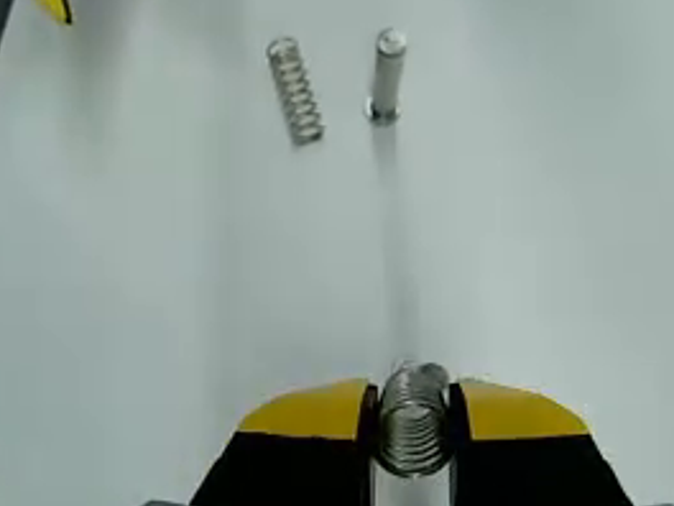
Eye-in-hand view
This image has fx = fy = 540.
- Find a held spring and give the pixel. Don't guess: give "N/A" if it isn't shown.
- (417,435)
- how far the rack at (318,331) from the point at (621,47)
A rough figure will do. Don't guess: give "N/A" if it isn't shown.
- N/A
